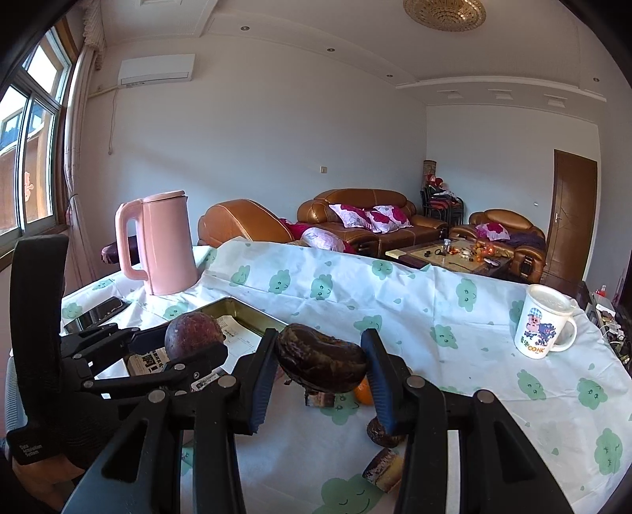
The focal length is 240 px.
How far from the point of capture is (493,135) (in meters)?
2.88

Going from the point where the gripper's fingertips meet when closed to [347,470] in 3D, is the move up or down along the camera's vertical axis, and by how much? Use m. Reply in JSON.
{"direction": "down", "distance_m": 0.135}

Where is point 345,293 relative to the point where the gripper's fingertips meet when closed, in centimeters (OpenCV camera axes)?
(5.0, 0.5, 33.0)

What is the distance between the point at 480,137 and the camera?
3.09 meters

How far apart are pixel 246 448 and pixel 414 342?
26.2cm

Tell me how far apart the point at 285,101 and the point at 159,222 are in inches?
106.54

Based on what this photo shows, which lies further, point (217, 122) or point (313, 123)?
point (313, 123)

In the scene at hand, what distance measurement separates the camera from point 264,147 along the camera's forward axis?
94.20 inches

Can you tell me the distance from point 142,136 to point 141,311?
2273 mm

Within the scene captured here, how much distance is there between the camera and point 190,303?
413 mm

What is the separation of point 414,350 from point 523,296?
28.3 cm

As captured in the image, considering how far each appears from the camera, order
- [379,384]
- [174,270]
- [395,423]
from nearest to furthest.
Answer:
[395,423]
[379,384]
[174,270]

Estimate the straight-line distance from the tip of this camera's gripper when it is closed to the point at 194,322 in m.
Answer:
0.10

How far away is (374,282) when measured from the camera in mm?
453

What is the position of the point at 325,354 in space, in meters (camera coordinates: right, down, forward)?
(0.003, 0.033, 0.093)

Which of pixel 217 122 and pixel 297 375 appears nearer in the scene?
pixel 297 375

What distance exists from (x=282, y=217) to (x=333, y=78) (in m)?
2.12

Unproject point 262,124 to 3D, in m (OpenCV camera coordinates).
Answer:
(-0.631, -1.635, 2.280)

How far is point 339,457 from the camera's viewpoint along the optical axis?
0.17m

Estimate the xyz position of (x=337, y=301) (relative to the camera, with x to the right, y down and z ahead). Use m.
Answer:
(0.034, 0.054, 0.444)

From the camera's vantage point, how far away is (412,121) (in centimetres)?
361.2

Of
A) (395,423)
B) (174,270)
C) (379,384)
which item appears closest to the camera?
(395,423)

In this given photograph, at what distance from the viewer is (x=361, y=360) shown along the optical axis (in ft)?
0.32

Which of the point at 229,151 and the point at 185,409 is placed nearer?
the point at 185,409

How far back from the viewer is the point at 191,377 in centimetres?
12.2

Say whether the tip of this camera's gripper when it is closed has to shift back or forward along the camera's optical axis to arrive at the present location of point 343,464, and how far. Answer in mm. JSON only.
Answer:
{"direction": "forward", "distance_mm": 34}

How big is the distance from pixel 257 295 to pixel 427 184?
4.23 meters
